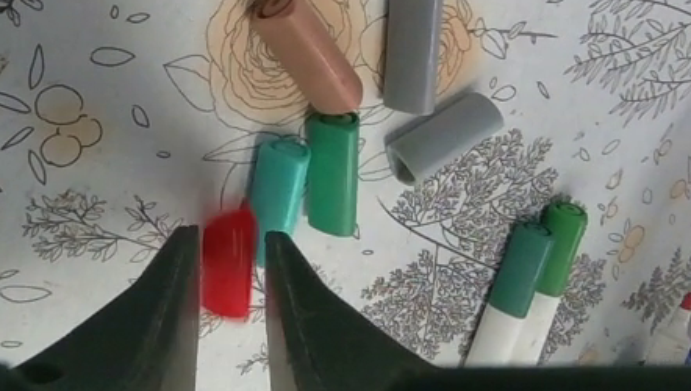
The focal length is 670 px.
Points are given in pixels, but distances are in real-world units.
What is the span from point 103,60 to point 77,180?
0.089 ft

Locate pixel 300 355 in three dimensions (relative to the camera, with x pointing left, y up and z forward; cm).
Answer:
(0.6, -2.0, 8.5)

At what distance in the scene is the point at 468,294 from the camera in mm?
232

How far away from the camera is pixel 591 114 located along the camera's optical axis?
0.725 feet

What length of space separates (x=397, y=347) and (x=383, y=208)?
4.05 inches

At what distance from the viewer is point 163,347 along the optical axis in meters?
0.088

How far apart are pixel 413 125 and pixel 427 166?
1.3cm

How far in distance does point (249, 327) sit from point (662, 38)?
0.155 m

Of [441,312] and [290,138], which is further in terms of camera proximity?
[441,312]

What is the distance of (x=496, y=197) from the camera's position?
0.705 ft

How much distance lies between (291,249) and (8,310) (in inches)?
2.66

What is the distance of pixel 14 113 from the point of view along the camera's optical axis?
123mm

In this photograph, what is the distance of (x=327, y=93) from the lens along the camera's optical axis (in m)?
0.150

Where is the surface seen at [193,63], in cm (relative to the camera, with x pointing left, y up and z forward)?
(3.2, 2.8, 13.9)

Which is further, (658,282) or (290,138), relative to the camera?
(658,282)

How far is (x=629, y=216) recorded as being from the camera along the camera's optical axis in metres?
0.261

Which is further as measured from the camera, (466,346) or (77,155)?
(466,346)

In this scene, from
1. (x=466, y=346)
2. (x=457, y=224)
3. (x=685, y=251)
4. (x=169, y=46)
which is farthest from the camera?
(x=685, y=251)

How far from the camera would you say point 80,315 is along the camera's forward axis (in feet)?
0.502

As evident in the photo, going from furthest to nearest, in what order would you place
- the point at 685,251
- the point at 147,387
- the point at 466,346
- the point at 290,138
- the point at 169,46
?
the point at 685,251
the point at 466,346
the point at 290,138
the point at 169,46
the point at 147,387

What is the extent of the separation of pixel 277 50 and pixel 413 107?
1.54 inches

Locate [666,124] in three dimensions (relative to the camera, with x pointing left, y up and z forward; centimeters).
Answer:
(-10.8, 2.5, 24.5)

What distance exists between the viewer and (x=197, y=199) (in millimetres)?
156
